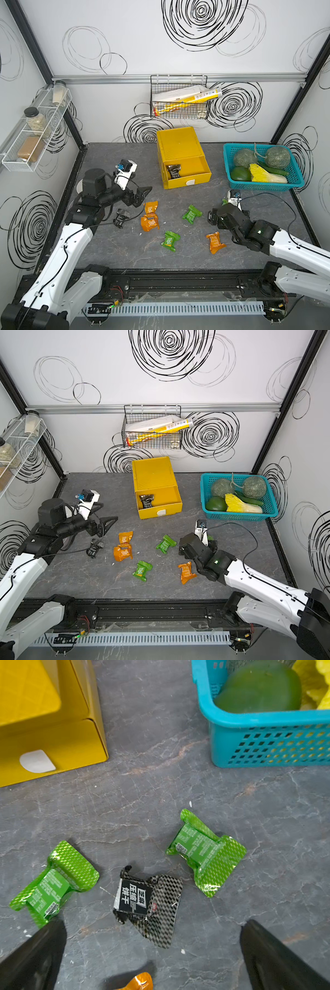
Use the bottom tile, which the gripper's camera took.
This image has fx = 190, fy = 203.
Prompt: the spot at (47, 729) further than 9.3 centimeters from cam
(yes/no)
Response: Yes

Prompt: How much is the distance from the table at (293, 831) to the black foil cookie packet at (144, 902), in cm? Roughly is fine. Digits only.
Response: 20

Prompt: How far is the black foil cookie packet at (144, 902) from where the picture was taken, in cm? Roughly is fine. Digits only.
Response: 20

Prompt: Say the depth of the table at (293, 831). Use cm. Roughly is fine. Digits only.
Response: 24

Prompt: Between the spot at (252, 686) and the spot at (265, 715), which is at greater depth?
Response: spot at (252, 686)

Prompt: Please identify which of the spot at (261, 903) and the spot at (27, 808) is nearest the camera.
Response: spot at (261, 903)

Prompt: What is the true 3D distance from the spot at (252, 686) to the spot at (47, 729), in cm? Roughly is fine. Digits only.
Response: 24

